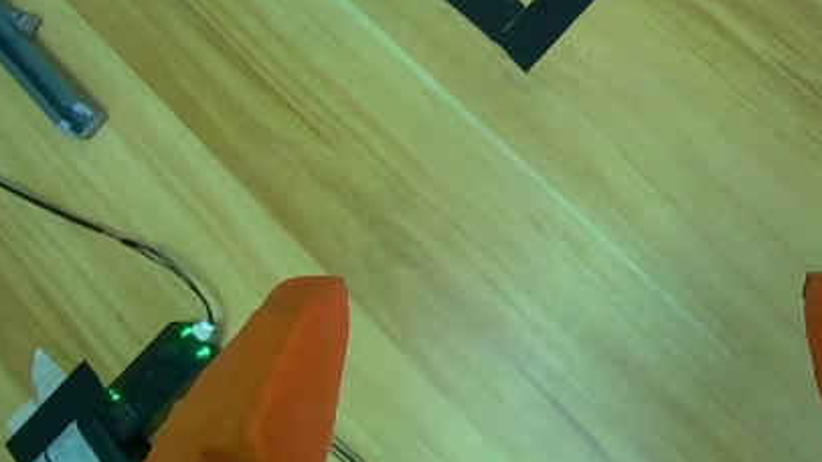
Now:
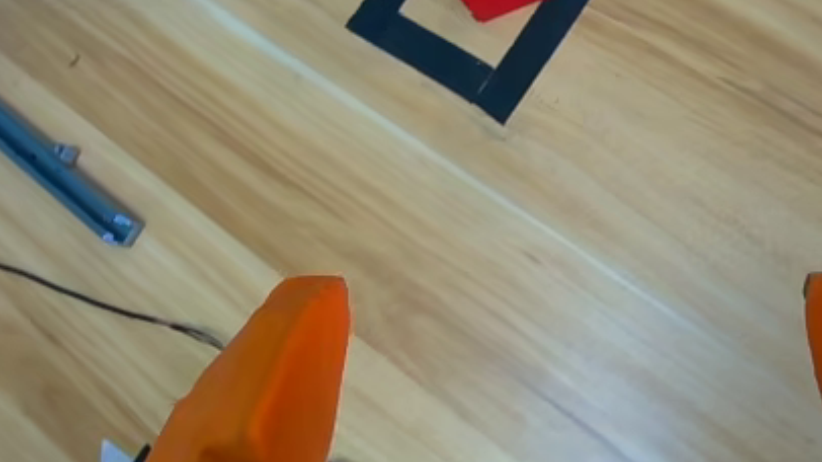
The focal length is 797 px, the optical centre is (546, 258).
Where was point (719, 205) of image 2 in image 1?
[751, 200]
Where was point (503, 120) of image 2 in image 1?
[526, 67]
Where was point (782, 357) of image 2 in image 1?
[792, 375]
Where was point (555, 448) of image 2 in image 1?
[532, 433]
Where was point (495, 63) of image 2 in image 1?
[527, 1]
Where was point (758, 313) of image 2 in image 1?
[774, 324]
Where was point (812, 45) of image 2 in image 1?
out of view
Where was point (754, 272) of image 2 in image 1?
[776, 279]
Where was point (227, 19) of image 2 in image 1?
out of view
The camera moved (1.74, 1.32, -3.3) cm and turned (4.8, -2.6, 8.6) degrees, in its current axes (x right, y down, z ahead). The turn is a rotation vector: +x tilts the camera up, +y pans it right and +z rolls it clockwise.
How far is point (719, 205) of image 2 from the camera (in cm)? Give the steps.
Match in image 1: (751, 200)
Lens distortion: small
Without the rotation = (751, 200) rotated by (-4.8, 2.6, -8.6) degrees = (783, 233)
Shift in x = 783 - 719 = 64 px
Pixels from centre = 783 - 546 = 237 px
Depth = (focal length * move right - pixels from centre * move ahead) / shift = (797 * 1.74 - 237 * (-3.3)) / 64 = (1386.78 - (-782.1)) / 64 = 2168.88 / 64 = 33.9 cm
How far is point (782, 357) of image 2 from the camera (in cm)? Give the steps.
Match in image 1: (792, 375)
Lens distortion: small
Without the rotation = (792, 375) rotated by (-4.8, 2.6, -8.6) degrees = (856, 404)
Shift in x = 856 - 782 = 74 px
Pixels from centre = 856 - 546 = 310 px
Depth = (focal length * move right - pixels from centre * move ahead) / shift = (797 * 1.74 - 310 * (-3.3)) / 74 = (1386.78 - (-1023)) / 74 = 2409.78 / 74 = 32.6 cm
